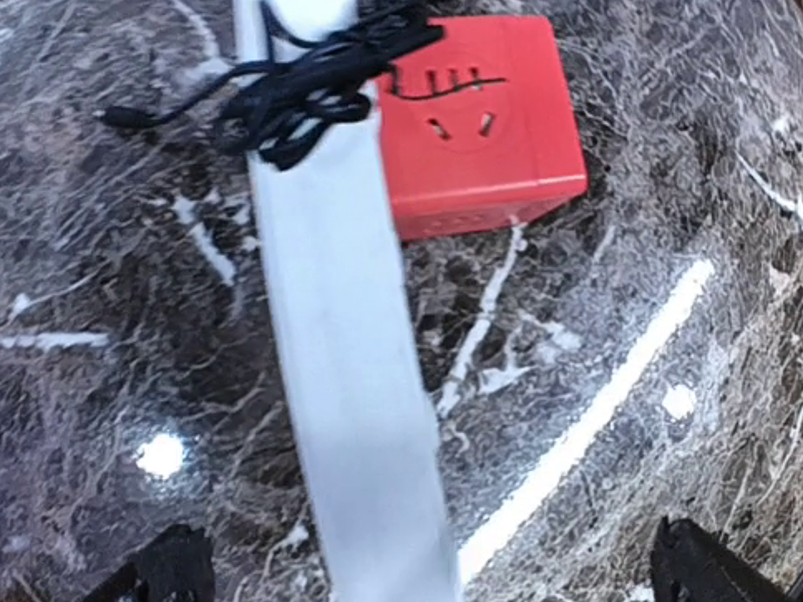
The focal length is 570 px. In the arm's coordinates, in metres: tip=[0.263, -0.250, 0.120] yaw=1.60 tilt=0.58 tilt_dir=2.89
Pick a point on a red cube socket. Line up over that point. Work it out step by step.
Red cube socket: at (480, 126)
Going straight down, the gripper lands at: (417, 515)
Offset right in the image: about 0.022 m
Offset up in the image: about 0.098 m
Image right, in the arm's axes = (cos(yaw), sin(yaw)) = (cos(1.60), sin(1.60)) = (-0.029, 1.000)
Image up, in the arm's axes = (-sin(yaw), cos(yaw)) = (-1.000, -0.029)
Move = offset right * image right + offset up * image up = 0.022 * (-0.029, 1.000) + 0.098 * (-1.000, -0.029) = (-0.099, 0.019) m
Goal = tip + move = (0.263, -0.250) + (-0.099, 0.019) = (0.164, -0.231) m
Length of the move = sqrt((-0.099)^2 + 0.019^2) = 0.101 m
Lined up before the move (within 0.02 m)? 0.101 >= 0.02, so no
